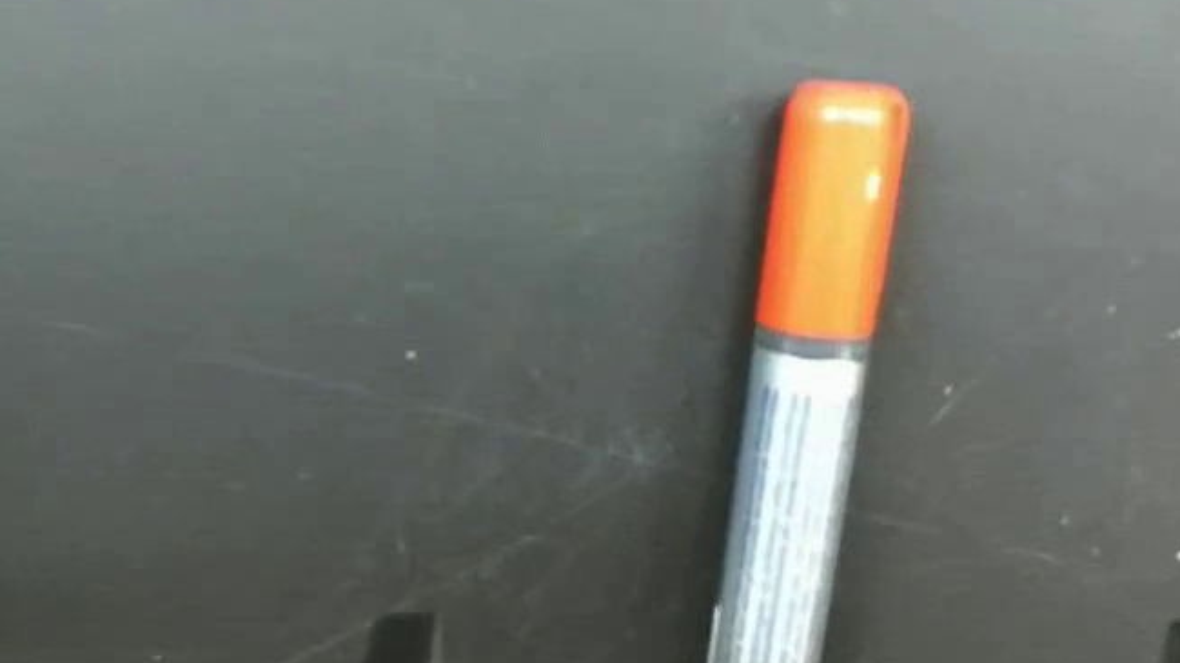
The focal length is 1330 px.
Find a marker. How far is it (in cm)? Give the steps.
Pixel: (819, 267)
Endpoints: (739, 459), (849, 476)
Span in the image = √((849 - 739)² + (476 - 459)²) = 111 px
Physical span ≈ 1.8 cm
Depth = focal length × physical span / span in the image = 1330 × 1.8 / 111 = 21.6 cm
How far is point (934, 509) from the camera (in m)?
0.23
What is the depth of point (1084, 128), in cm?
20.7
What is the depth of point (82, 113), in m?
0.21
